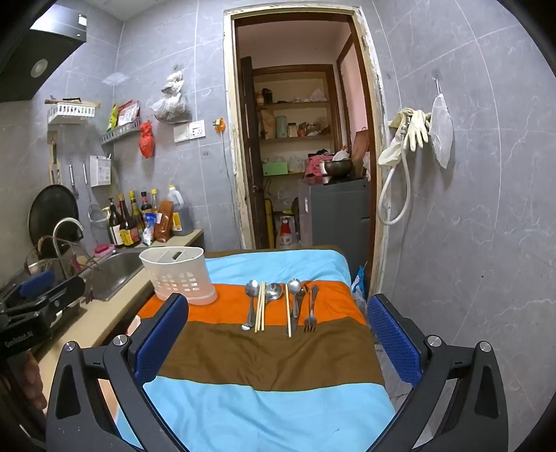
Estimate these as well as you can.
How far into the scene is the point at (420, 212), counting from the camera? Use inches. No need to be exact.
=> It's about 32 in away.
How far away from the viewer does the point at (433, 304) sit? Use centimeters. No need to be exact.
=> 70 cm, roughly.
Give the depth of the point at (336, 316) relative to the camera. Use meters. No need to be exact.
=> Its depth is about 0.40 m.
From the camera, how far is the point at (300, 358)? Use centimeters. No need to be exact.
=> Somewhere near 30 cm.
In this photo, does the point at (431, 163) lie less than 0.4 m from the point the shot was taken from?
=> No
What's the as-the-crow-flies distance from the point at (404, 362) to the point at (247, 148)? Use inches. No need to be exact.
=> Around 45 in, point to point.
